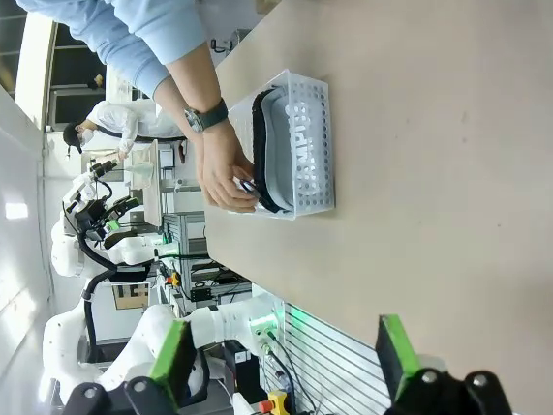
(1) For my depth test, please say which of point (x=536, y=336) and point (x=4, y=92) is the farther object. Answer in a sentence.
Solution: Point (x=4, y=92) is further away.
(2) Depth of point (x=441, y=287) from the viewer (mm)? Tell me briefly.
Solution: 342 millimeters.
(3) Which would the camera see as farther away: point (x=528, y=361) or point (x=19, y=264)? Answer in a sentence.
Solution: Point (x=19, y=264), it's more distant.
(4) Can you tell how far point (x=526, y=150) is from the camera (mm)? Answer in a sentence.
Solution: I'd say 247 millimeters.
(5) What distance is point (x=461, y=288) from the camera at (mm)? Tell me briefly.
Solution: Roughly 319 millimeters.
